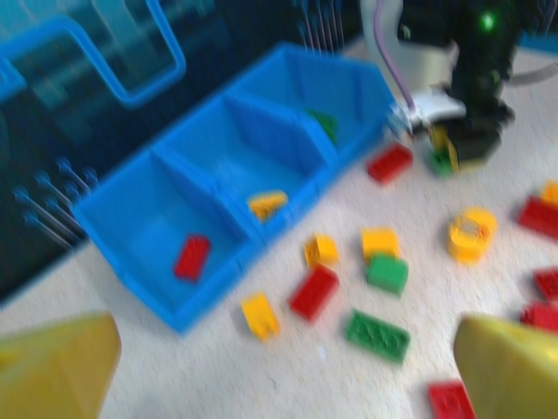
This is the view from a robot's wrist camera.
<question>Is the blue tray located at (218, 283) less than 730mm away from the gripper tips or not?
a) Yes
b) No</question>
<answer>a) Yes</answer>
